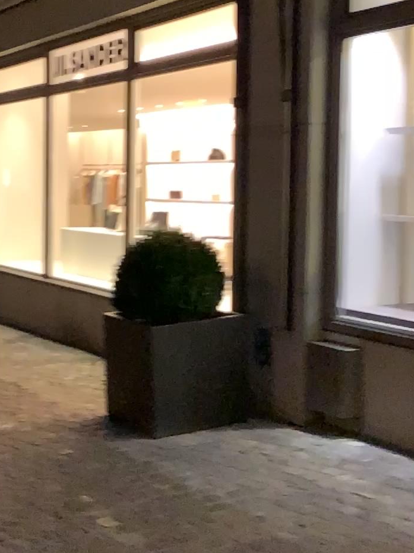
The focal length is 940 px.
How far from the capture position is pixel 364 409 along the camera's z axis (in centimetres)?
484

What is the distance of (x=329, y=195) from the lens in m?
4.98

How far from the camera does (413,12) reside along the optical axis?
174 inches

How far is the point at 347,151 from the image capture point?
4.92 m

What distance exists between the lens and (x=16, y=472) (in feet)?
14.5

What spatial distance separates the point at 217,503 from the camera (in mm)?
3986
